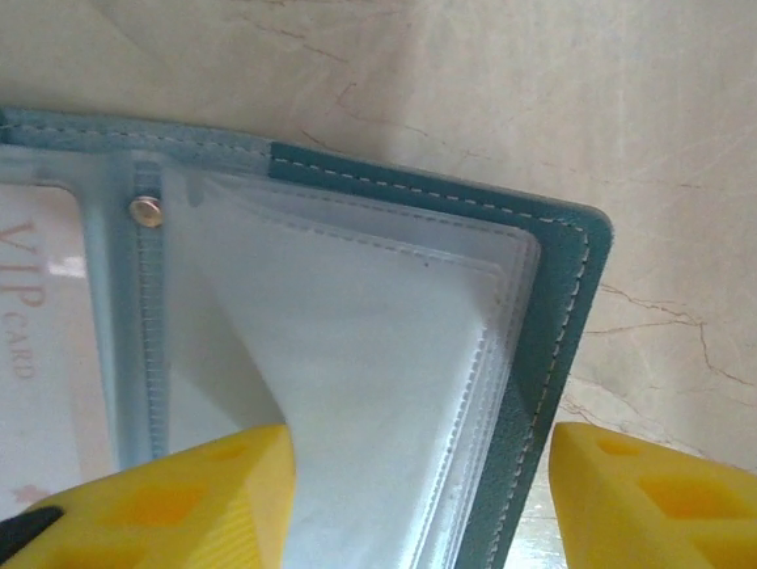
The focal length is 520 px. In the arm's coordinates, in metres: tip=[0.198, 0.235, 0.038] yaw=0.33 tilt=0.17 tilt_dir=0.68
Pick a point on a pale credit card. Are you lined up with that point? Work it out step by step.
Pale credit card: pixel (54, 417)
Where the gripper would land: (405, 386)
Offset right in the picture ≈ -0.072 m
Offset up in the picture ≈ 0.000 m
Picture right, in the arm's axes = (cos(yaw), sin(yaw)) = (cos(0.33), sin(0.33)) = (0.946, 0.324)
Picture up, in the arm's axes = (-sin(yaw), cos(yaw)) = (-0.324, 0.946)
Move = offset right × picture right + offset up × picture up = -0.072 × (0.946, 0.324) + 0.000 × (-0.324, 0.946) = (-0.068, -0.023) m
Target = tip + move = (0.198, 0.235) + (-0.068, -0.023) = (0.130, 0.212) m
Length of the move = √((-0.068)² + (-0.023)²) = 0.072 m
Lined up (within 0.02 m)? 0.072 ≥ 0.02, so no
